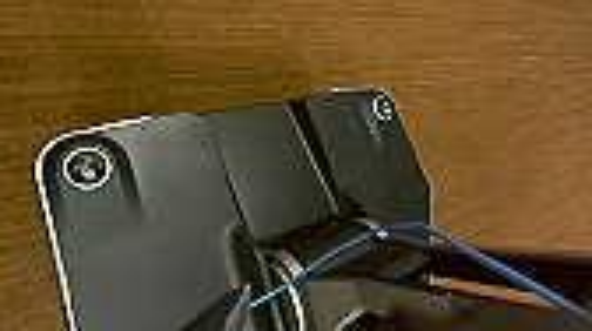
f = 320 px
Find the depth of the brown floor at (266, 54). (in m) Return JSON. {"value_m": 0.736}
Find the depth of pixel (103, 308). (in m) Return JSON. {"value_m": 0.395}
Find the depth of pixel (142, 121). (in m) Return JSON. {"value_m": 0.465}
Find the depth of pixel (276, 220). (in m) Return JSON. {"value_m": 0.541}
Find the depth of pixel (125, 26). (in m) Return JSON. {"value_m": 0.757}
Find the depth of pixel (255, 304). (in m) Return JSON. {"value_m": 0.420}
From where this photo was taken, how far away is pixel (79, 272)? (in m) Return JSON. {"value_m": 0.391}
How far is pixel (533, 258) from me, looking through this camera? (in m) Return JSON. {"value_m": 0.274}
